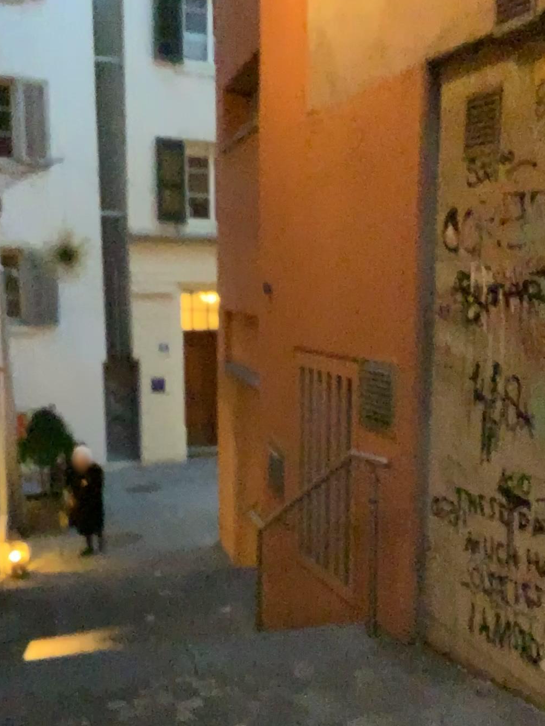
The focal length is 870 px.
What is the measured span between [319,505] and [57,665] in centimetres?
162

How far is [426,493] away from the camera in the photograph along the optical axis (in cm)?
398

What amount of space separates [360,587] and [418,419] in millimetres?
1045

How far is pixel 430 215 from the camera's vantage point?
387cm

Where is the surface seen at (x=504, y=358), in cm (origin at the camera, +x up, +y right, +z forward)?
(2, 90, 339)

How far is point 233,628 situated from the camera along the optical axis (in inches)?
170

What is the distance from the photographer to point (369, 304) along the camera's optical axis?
4329 millimetres

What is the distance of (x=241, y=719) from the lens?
3.16m

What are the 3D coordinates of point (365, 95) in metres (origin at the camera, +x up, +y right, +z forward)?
(1.29, 0.45, 4.31)

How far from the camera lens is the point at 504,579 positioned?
3.42m

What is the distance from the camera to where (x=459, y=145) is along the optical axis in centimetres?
364

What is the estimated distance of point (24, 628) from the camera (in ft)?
14.6

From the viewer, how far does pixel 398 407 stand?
4091 mm

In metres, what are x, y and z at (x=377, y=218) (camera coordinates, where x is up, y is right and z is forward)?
(0.69, 0.50, 4.23)
